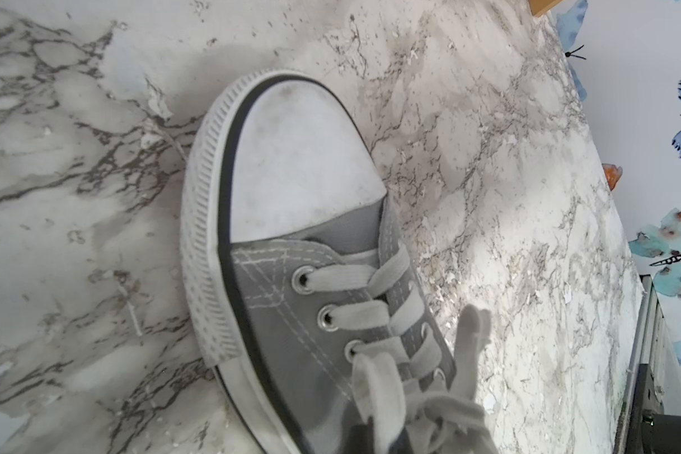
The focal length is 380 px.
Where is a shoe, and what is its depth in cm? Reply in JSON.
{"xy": [325, 347], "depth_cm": 13.3}
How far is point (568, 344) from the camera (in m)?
0.356
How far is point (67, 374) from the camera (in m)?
0.107
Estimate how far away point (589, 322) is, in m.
0.407
